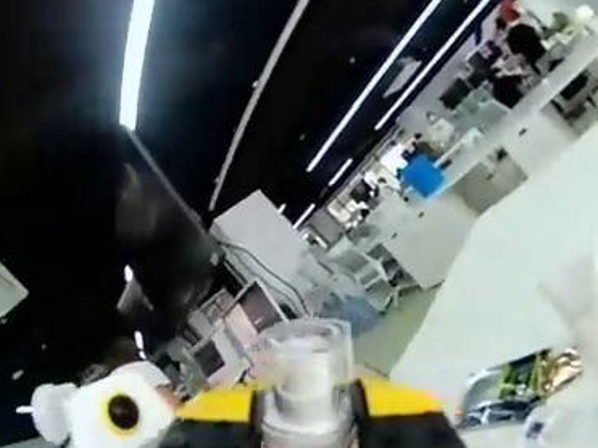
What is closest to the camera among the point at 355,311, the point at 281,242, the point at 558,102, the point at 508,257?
the point at 508,257

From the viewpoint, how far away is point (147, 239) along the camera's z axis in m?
0.775

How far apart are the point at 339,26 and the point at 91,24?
255.6 cm

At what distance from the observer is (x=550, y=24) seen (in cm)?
328.6

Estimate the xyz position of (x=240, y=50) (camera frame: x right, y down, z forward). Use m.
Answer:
(-0.498, -1.468, 2.571)

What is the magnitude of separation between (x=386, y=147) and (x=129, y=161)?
5225mm

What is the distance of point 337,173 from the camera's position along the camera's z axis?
576.1 centimetres

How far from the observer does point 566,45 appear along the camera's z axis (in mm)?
2216

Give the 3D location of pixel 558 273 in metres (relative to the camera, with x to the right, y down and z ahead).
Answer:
(0.192, 0.035, 0.194)

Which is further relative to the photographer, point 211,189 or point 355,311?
point 211,189

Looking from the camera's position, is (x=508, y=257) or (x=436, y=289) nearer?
(x=508, y=257)

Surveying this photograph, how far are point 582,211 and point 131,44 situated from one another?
199.4 cm

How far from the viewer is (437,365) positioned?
56.9 centimetres

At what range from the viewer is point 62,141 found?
6.121ft

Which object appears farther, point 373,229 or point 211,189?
point 211,189

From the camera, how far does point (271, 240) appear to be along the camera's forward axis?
16.186 ft

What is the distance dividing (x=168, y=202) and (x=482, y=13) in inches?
225.02

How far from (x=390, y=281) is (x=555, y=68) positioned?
2.836m

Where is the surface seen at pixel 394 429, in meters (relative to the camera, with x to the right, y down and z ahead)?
(0.024, 0.053, 0.073)

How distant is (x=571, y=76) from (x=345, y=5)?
2.250 meters

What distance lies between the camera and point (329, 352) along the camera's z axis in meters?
0.096

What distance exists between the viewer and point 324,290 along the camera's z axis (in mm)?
4234

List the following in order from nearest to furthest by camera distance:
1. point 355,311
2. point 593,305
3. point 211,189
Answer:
point 593,305, point 355,311, point 211,189
